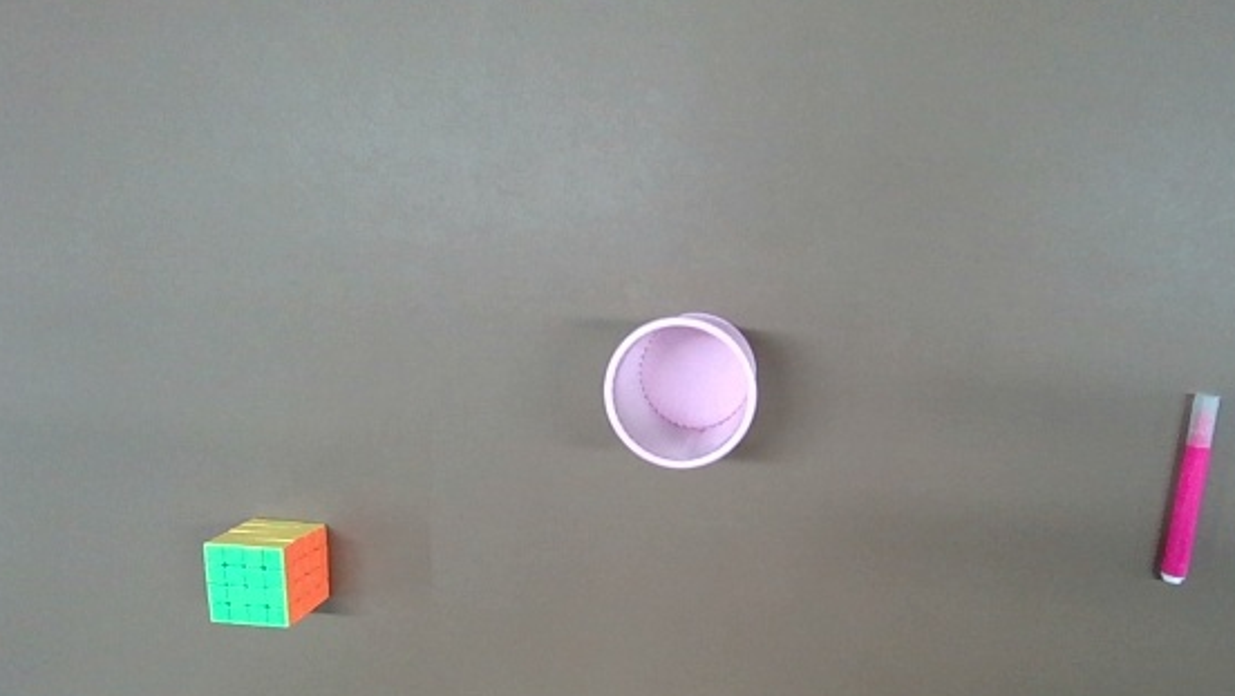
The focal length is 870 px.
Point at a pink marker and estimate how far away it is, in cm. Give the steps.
Location: (1204, 406)
Edge pixels: (1172, 583), (1207, 394)
Size in the image = √((1207 − 1172)² + (583 − 394)²) = 192 px
Physical size ≈ 13.2 cm
Depth = focal length × physical size ÷ size in the image = 870 × 13.2 ÷ 192 = 59.8 cm
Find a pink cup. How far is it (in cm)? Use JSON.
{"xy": [683, 372], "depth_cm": 60.3}
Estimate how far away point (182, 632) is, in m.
0.688
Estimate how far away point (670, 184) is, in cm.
58.3
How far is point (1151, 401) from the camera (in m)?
0.582
